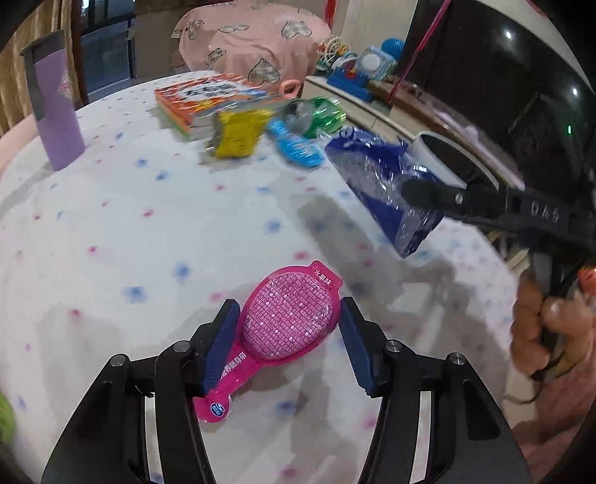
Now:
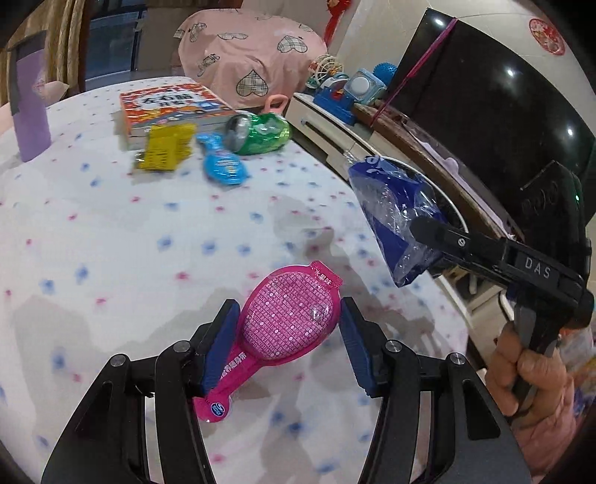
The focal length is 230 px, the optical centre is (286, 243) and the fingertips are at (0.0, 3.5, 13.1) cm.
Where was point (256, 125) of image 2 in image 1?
[316, 108]
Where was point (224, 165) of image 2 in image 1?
[299, 148]
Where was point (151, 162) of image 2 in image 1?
[228, 150]
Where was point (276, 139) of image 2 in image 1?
[336, 120]
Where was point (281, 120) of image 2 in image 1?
[332, 102]
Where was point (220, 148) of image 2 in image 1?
[288, 133]
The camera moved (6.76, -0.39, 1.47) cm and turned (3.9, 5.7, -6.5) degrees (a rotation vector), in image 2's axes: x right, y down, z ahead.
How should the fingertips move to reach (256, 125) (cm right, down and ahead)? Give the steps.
Same point in image 1: (316, 108)
Lens distortion: too large to triangulate
Depth by eye ≈ 28.4 cm
Right of the camera ≈ -4.1 cm
Down from the camera ≈ -16.2 cm
Offset = (right, down, depth) - fingertips = (-4.1, -16.2, 28.4) - (0.0, 3.5, 13.1) = (-4.1, -19.7, 15.3) cm
Between the fingers? no
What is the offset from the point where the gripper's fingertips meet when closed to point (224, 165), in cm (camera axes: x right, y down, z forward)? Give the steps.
Same point in image 1: (299, 148)
Lens distortion: too large to triangulate
Depth by eye ≈ 22.6 cm
Right of the camera ≈ -6.5 cm
Down from the camera ≈ -8.2 cm
Offset = (right, down, depth) - fingertips = (-6.5, -8.2, 22.6) - (0.0, 3.5, 13.1) = (-6.5, -11.7, 9.5) cm
Between the fingers? no
